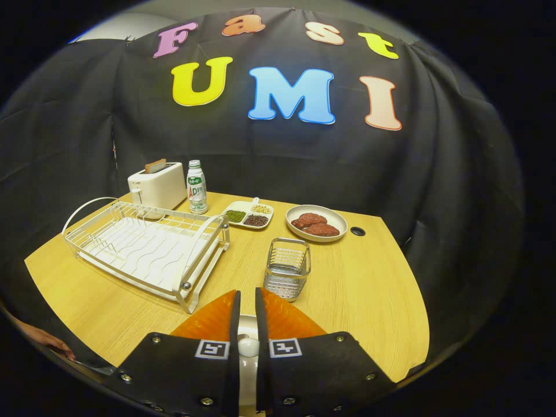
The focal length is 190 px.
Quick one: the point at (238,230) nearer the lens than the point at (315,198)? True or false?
True
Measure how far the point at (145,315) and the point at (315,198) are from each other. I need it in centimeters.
74.2 centimeters
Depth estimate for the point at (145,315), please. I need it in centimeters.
20.9 centimeters
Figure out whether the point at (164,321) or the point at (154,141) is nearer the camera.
The point at (164,321)
